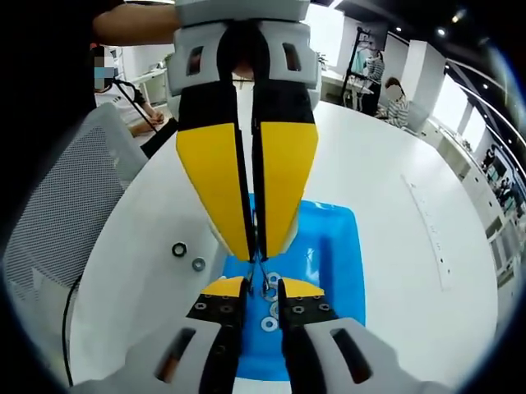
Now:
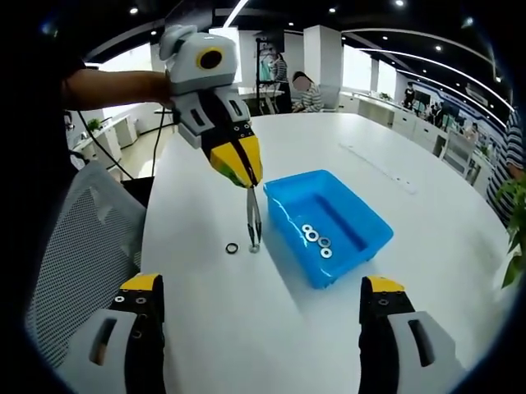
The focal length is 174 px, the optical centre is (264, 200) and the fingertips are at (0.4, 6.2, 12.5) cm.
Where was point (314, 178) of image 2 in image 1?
[335, 216]
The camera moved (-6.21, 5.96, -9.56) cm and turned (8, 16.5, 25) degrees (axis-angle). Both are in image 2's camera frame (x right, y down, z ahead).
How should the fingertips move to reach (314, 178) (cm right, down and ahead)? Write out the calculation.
Same point in image 1: (335, 216)
Lens distortion: small
With the camera's turn undone = (335, 216) rotated by (-8, -16.5, -25) degrees = (288, 219)
Disparity in y = 219 − 178 = 41 px
Pixels from centre = 219 − 200 = 19 px
Depth = (focal length × move down − pixels from centre × move ahead) / disparity = (174 × 5.96 − 19 × (-9.56)) / 41 = (1037.04 − (-181.64)) / 41 = 1218.68 / 41 = 29.7 cm
Right of the camera ≈ 8.9 cm
Down from the camera ≈ -4.0 cm
Offset = (right, down, depth) − fingertips = (8.9, -4.0, 29.7) − (0.4, 6.2, 12.5) = (8.5, -10.2, 17.2) cm
Between the fingers? no
